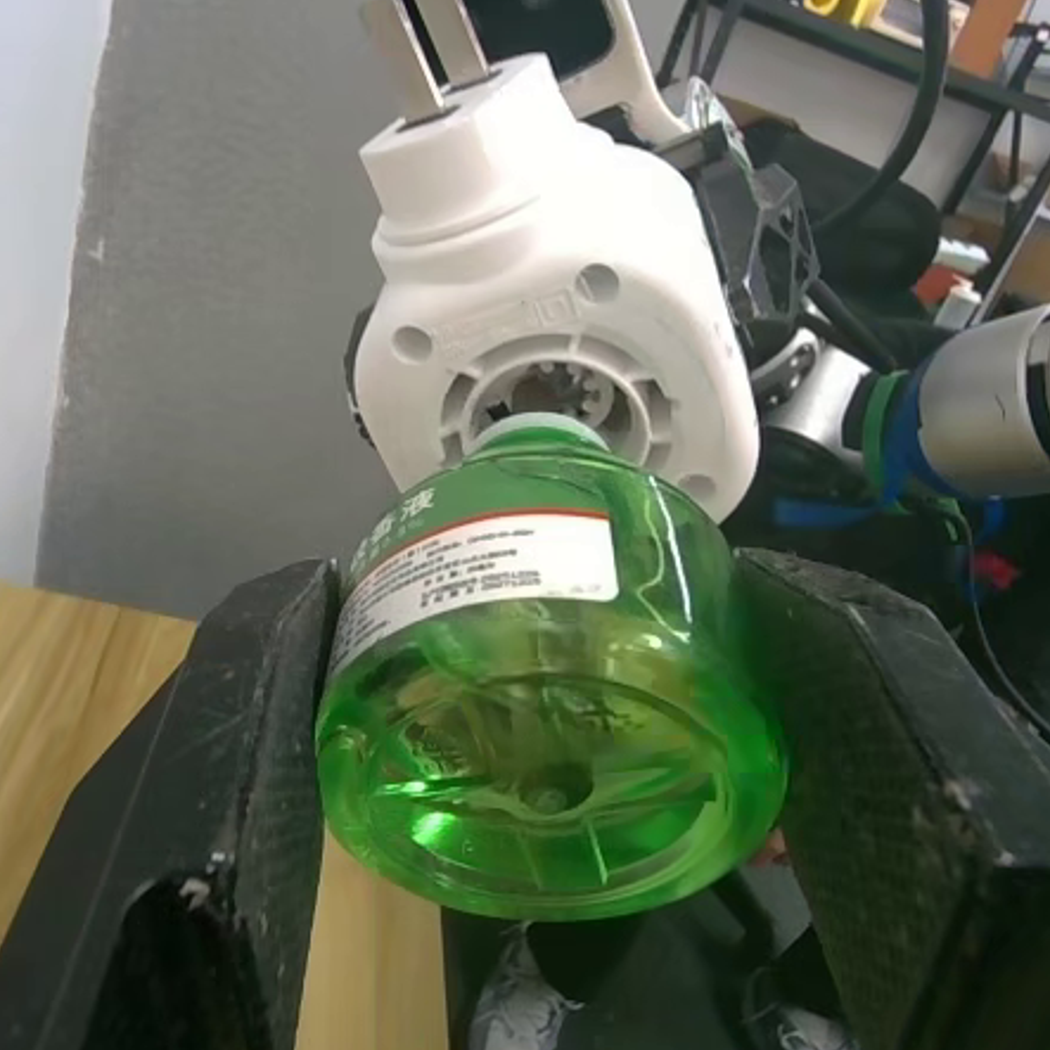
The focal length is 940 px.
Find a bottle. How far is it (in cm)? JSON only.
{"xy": [548, 743], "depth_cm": 8.3}
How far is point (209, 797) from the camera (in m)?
0.061
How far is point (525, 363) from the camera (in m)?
0.125
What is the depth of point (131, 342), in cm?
71.7
